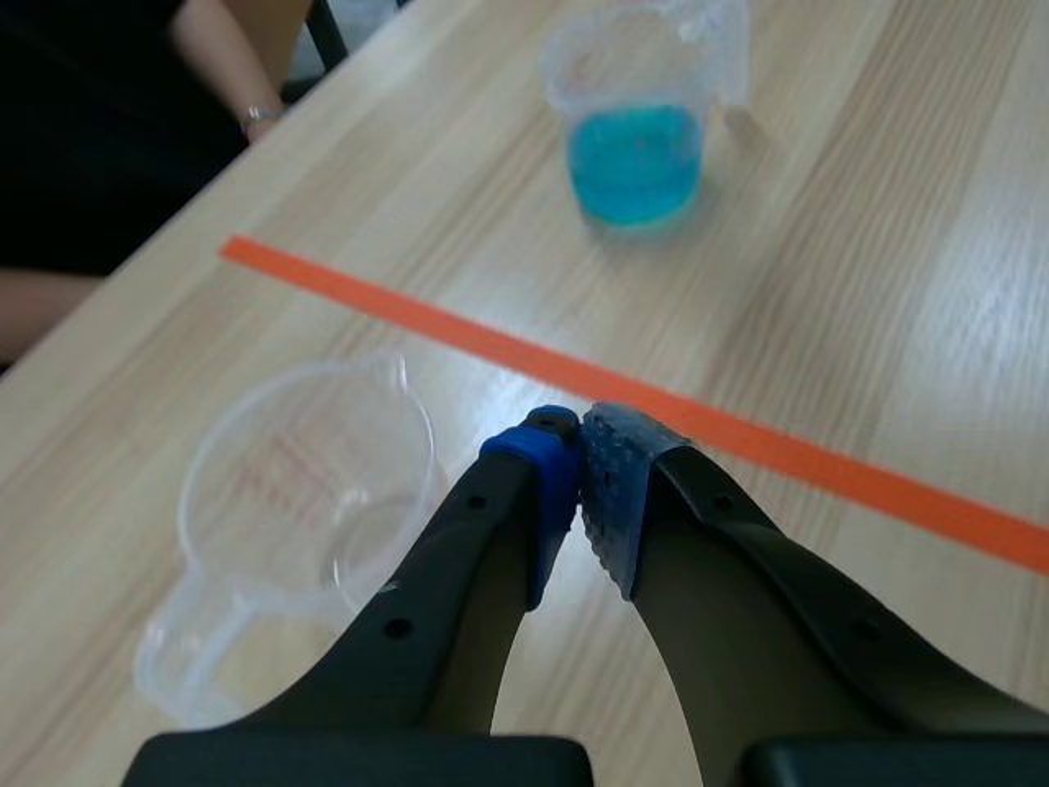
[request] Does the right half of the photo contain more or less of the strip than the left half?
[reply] more
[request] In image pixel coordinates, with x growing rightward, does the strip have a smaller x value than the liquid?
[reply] no
